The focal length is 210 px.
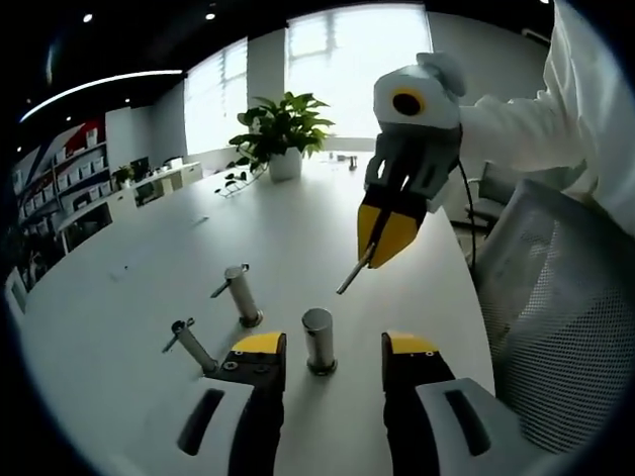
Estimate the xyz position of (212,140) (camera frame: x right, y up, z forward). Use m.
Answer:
(-1.841, 1.682, 3.133)

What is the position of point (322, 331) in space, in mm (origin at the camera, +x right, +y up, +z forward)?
(2, -60, 127)

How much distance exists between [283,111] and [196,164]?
272.0 centimetres

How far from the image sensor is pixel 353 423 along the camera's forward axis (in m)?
0.111

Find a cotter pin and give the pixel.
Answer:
[352,275]

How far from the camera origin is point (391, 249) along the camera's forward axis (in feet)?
0.505

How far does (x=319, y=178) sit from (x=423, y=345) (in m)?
0.779

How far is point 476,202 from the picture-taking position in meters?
1.342

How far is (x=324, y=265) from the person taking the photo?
300 mm

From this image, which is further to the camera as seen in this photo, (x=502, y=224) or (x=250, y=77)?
(x=250, y=77)

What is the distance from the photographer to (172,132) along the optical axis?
341.6 centimetres

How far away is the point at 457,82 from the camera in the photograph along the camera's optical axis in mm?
112

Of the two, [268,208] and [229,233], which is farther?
[268,208]

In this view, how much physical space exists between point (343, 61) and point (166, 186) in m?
3.142

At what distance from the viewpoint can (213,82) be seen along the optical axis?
2618 millimetres

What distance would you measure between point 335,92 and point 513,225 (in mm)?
2534

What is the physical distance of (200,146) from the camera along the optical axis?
328.5 cm

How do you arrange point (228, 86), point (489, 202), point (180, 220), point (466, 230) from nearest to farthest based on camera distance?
point (180, 220)
point (489, 202)
point (466, 230)
point (228, 86)
